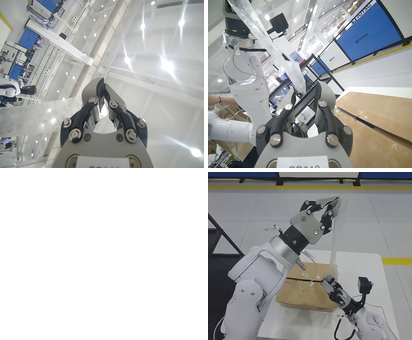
please estimate depth for the box located at x=375, y=114
Tell me briefly. Answer: Maybe 0.212 metres.
What distance is the spot at pixel x=331, y=57 from the camera at? Answer in a sentence. Answer: It's about 3.140 metres away.
Distance from camera: which is greater, the spot at pixel x=366, y=110 or the spot at pixel x=243, y=153? Tell me briefly. Answer: The spot at pixel x=243, y=153.
